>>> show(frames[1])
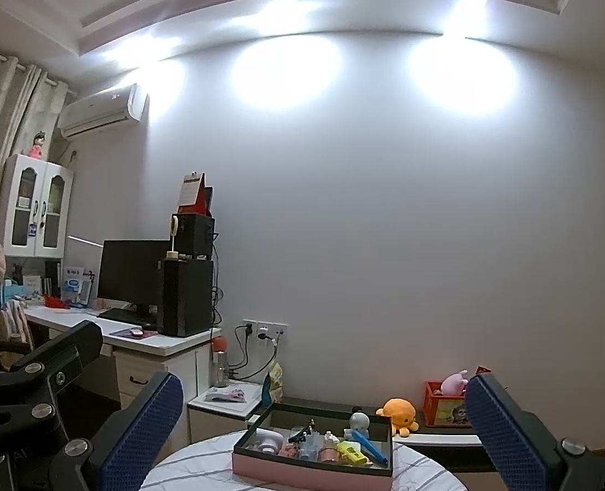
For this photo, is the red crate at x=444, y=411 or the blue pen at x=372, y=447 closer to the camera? the blue pen
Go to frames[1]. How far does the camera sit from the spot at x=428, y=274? 1.56m
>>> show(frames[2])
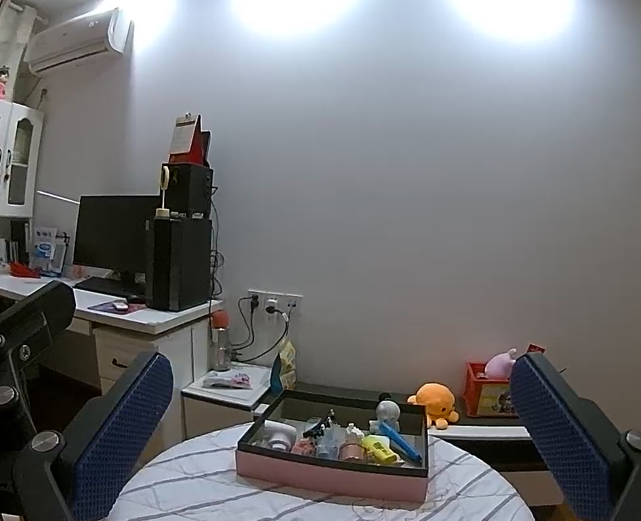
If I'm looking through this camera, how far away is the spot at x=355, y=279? 1.67m
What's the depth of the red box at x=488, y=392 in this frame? 1.36m
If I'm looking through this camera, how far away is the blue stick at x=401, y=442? 0.61m
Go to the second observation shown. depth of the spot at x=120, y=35 1.84m
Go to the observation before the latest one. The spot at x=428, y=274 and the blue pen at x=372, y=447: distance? 1.13m
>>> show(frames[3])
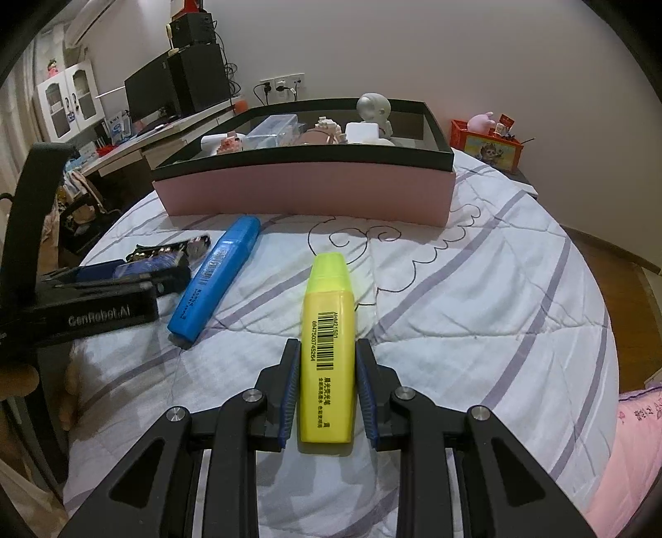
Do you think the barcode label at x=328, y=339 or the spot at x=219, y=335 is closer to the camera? the barcode label at x=328, y=339
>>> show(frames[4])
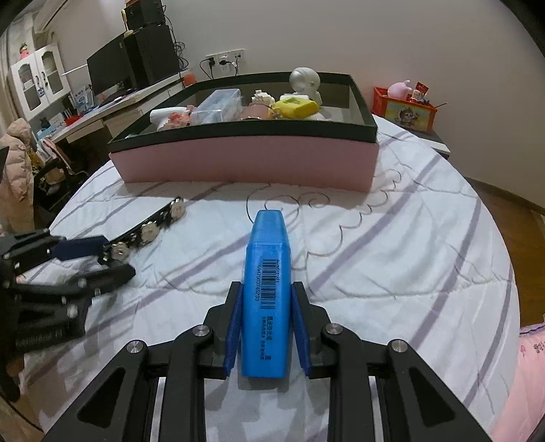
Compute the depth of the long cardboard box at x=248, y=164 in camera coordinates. 0.18m
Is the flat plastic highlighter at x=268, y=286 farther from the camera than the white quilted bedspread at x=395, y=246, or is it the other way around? the white quilted bedspread
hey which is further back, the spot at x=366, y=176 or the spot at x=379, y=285 the spot at x=366, y=176
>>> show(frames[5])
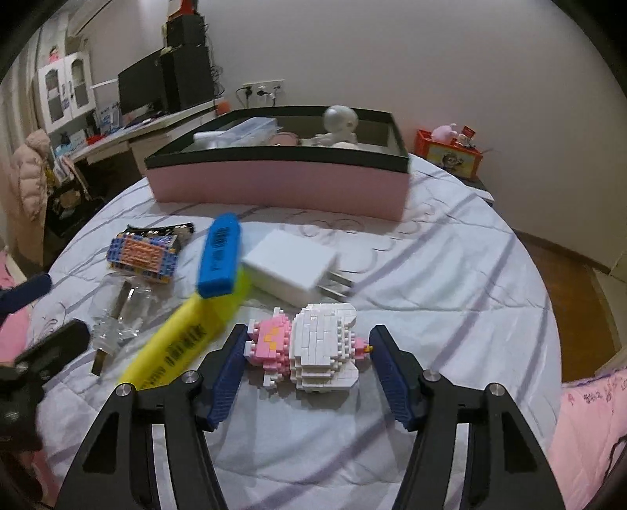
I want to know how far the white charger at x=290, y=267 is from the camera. 0.14m
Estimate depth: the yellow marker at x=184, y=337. 0.11m
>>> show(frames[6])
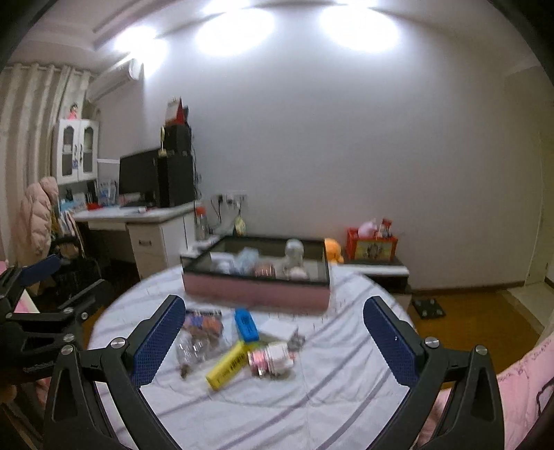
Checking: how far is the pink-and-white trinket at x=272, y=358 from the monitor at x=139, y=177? 1.76m
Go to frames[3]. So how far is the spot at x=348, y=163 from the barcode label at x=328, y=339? 0.12m
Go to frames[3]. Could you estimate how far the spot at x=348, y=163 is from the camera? 0.16m
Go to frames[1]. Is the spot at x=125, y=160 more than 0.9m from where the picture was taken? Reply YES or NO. YES
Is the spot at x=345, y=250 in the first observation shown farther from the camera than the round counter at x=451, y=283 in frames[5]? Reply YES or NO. YES
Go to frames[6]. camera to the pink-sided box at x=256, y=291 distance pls 0.36m
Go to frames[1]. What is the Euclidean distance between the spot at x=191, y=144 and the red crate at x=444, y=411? 1.99m
